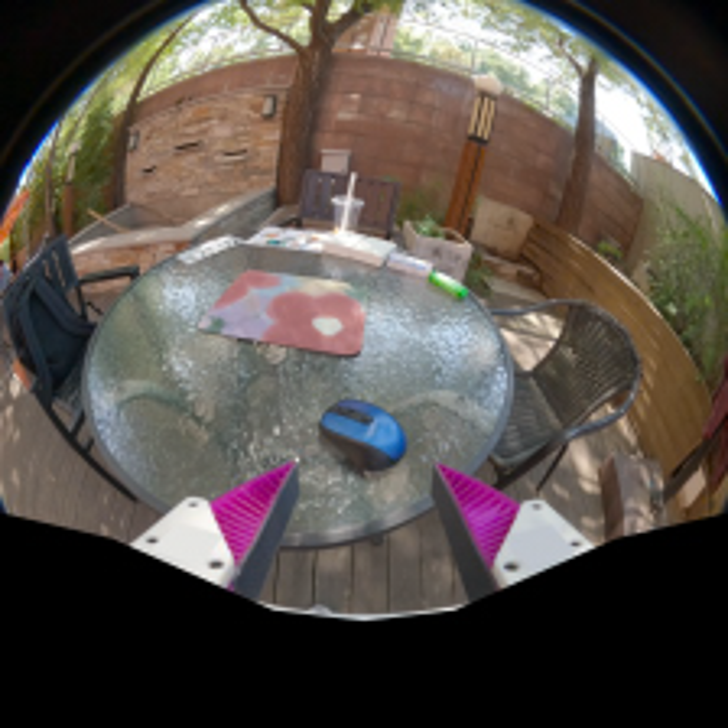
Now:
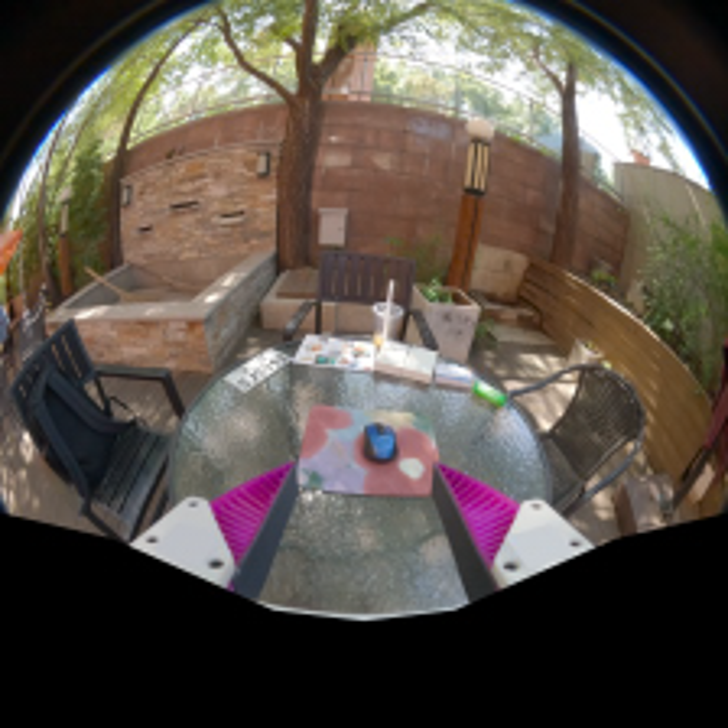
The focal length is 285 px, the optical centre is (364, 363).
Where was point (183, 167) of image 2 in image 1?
[190, 112]
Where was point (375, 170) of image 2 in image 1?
[382, 118]
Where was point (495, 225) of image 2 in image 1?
[502, 182]
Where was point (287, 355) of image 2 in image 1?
[241, 239]
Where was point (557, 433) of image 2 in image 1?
[539, 374]
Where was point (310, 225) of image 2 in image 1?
[311, 164]
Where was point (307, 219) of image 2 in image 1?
[308, 158]
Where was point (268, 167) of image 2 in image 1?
[273, 109]
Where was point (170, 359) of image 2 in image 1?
hidden
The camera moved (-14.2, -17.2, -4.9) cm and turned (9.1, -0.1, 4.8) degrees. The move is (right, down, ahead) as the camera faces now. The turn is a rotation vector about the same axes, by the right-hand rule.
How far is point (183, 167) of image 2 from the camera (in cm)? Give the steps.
Same point in image 1: (190, 112)
Lens distortion: too large to triangulate
Estimated depth ≈ 225.5 cm
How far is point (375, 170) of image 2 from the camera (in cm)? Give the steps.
Same point in image 1: (382, 118)
Lens distortion: too large to triangulate
Estimated depth ≈ 278.6 cm
